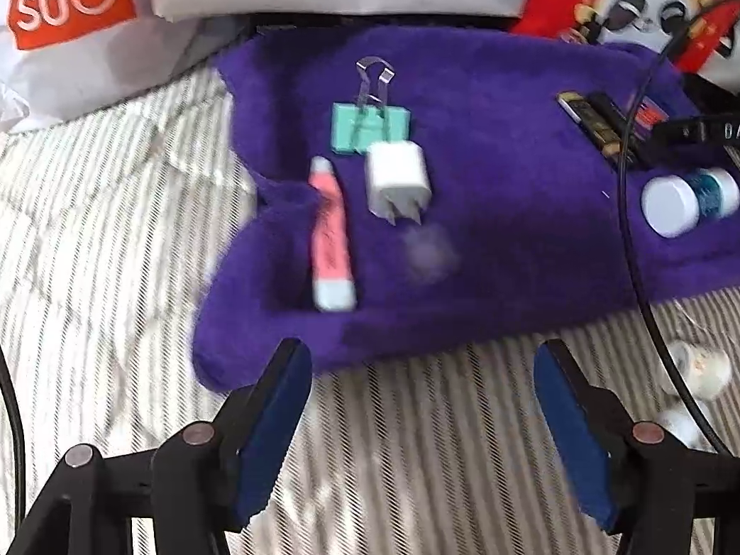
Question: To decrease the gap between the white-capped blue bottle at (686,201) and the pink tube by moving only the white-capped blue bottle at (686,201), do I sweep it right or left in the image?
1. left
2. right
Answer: 1. left

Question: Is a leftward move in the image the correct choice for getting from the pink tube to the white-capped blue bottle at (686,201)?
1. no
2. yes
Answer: 1. no

